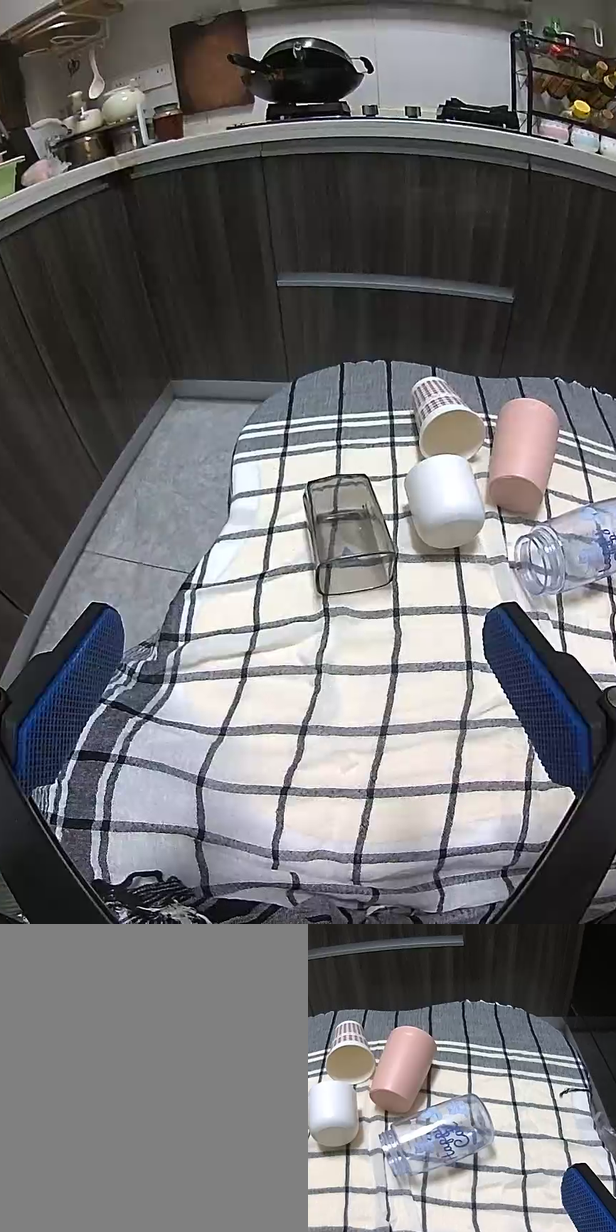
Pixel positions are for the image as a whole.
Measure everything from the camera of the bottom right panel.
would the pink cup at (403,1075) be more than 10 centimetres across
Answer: no
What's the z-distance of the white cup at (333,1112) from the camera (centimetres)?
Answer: ~37.1 centimetres
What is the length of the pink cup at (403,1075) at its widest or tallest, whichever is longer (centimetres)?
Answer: ~12.1 centimetres
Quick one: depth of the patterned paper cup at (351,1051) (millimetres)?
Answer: ~444 millimetres
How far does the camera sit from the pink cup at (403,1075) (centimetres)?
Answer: ~40.8 centimetres
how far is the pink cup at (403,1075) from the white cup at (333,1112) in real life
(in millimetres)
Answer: ~101 millimetres
